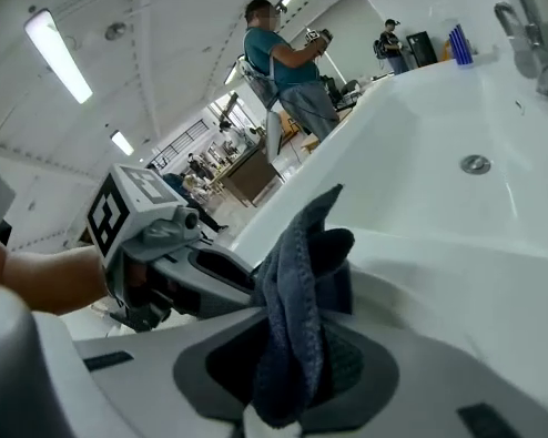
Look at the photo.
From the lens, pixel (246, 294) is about 13 centimeters away.
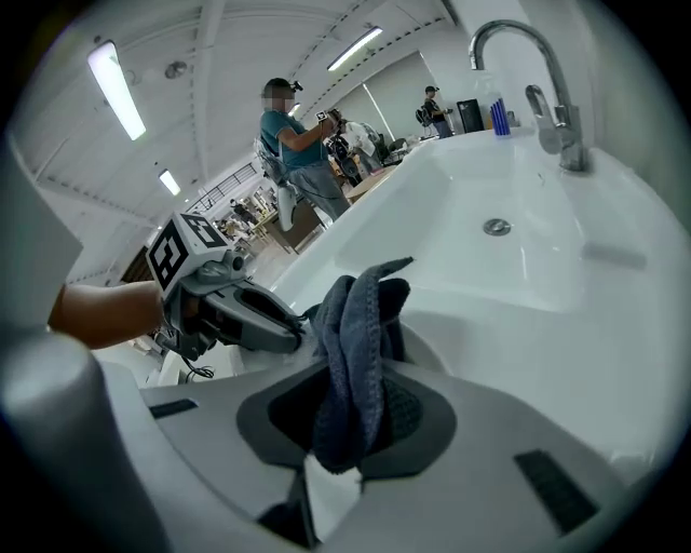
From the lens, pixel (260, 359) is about 19 centimeters away.
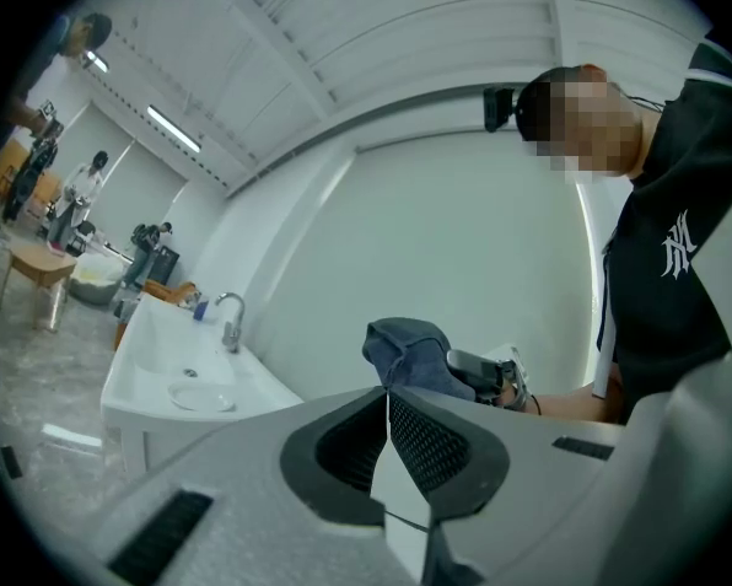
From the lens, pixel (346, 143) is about 144 centimeters away.
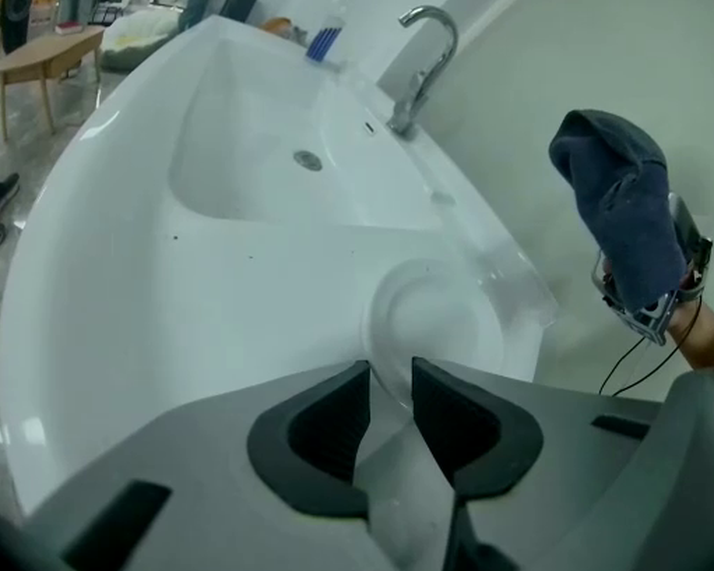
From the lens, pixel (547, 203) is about 38 centimeters away.
